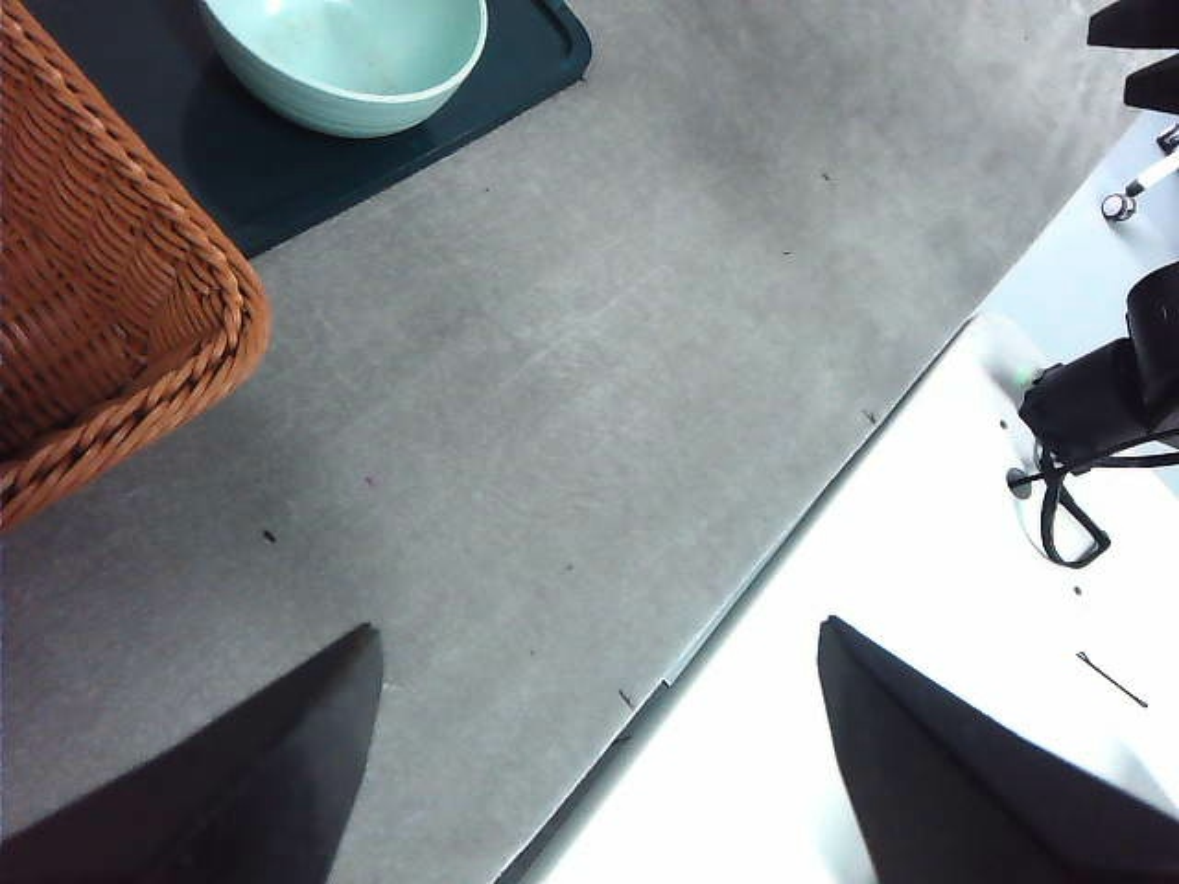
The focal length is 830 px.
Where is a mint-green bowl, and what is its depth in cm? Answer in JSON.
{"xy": [354, 69], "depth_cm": 40.1}
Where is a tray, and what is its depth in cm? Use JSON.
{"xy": [268, 175], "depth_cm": 36.4}
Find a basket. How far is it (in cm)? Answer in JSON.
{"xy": [133, 312], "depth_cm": 30.4}
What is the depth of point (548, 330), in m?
0.400
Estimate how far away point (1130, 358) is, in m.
0.463
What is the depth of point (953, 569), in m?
0.458
